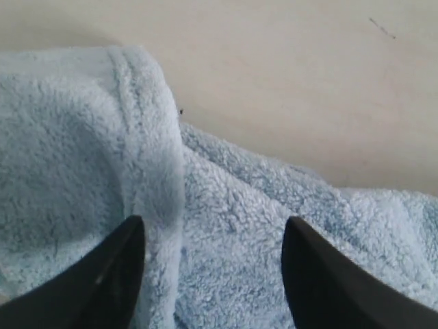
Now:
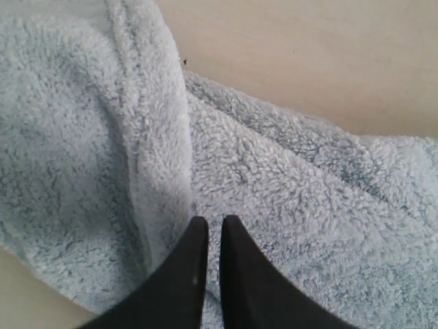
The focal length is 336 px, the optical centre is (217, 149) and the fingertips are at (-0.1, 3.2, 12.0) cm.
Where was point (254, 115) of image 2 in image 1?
[244, 166]
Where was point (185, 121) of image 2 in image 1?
[180, 174]
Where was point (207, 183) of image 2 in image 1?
[198, 231]
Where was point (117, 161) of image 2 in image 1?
[114, 209]
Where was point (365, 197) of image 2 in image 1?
[346, 247]
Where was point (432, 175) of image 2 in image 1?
[409, 227]
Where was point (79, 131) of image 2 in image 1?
[81, 181]
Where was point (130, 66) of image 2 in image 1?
[133, 124]
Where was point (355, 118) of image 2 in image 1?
[338, 168]
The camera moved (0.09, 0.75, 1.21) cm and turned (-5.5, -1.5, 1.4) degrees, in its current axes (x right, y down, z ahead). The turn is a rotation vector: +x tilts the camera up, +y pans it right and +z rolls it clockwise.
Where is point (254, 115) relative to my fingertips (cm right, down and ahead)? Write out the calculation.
Same point in image 1: (244, 166)
Lens distortion: small
With the camera's turn undone = (244, 166) rotated by (5.5, 1.5, -1.4) degrees = (253, 133)
Shift in y = 133 - 115 = 18 px
Pixels from centre = 133 - 149 = -16 px
Depth = (focal length * move down - pixels from centre * move ahead) / shift = (336 * 0.75 - (-16) * 1.21) / 18 = (252 - (-19.36)) / 18 = 271.36 / 18 = 15.1 cm
Right of the camera = (x - centre x) * depth / focal length = (254 - 217) * 15.1 / 336 = 1.7 cm
Down from the camera = (y - centre y) * depth / focal length = (115 - 149) * 15.1 / 336 = -1.5 cm
From the fingertips = (right, down, depth) - fingertips = (1.7, -1.5, 15.1) - (-0.1, 3.2, 12.0) = (1.8, -4.7, 3.1) cm
Would the fingertips close on that exact spot? no
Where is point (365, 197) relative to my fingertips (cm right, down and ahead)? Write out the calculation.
Same point in image 1: (346, 247)
Lens distortion: small
With the camera's turn undone = (346, 247) rotated by (5.5, 1.5, -1.4) degrees = (355, 210)
Shift in y = 210 - 197 = 13 px
Pixels from centre = 210 - 149 = 61 px
Depth = (focal length * move down - pixels from centre * move ahead) / shift = (336 * 0.75 - 61 * 1.21) / 13 = (252 - 73.81) / 13 = 178.19 / 13 = 13.7 cm
Right of the camera = (x - centre x) * depth / focal length = (365 - 217) * 13.7 / 336 = 6.0 cm
Down from the camera = (y - centre y) * depth / focal length = (197 - 149) * 13.7 / 336 = 2.0 cm
From the fingertips = (right, down, depth) - fingertips = (6.0, 2.0, 13.7) - (-0.1, 3.2, 12.0) = (6.1, -1.2, 1.7) cm
Would the fingertips close on that exact spot? no
